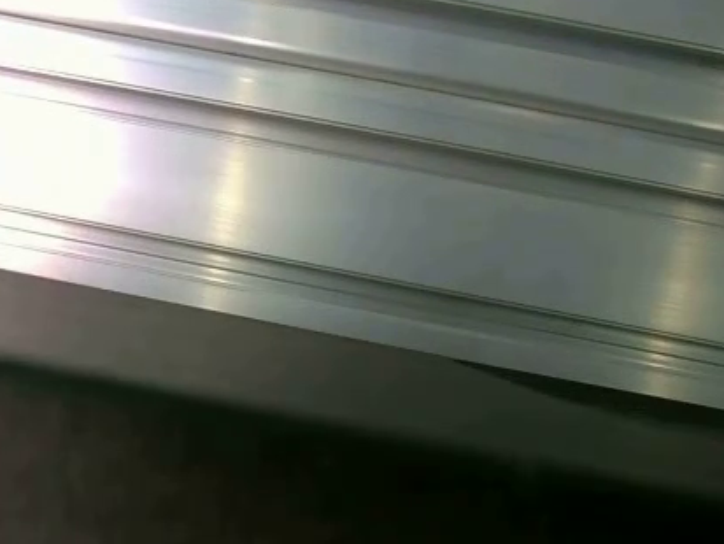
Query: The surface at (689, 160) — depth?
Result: roughly 185 millimetres
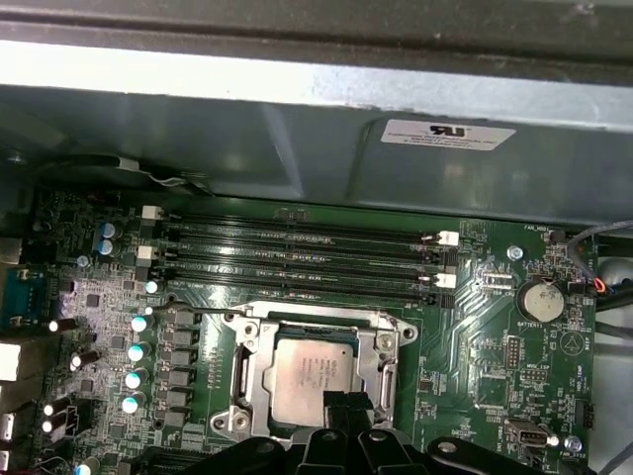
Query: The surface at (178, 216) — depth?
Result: roughly 208 millimetres
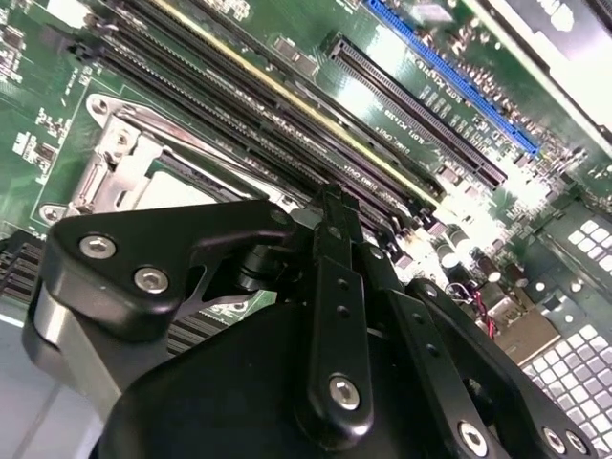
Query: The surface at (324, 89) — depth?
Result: roughly 143 millimetres
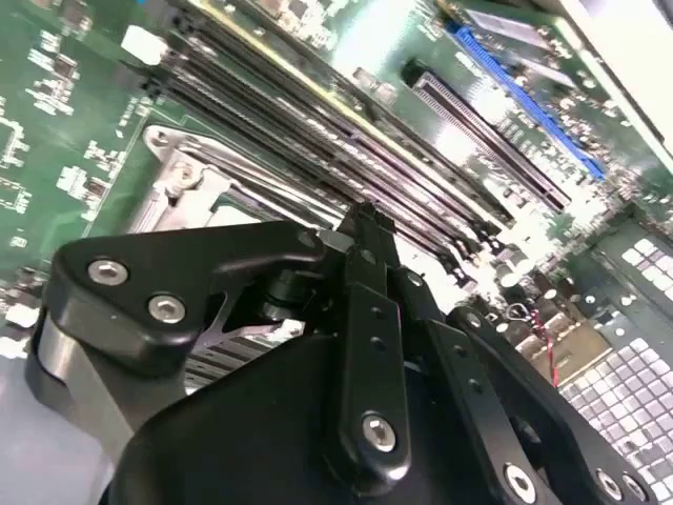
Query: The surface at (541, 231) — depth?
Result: roughly 193 millimetres
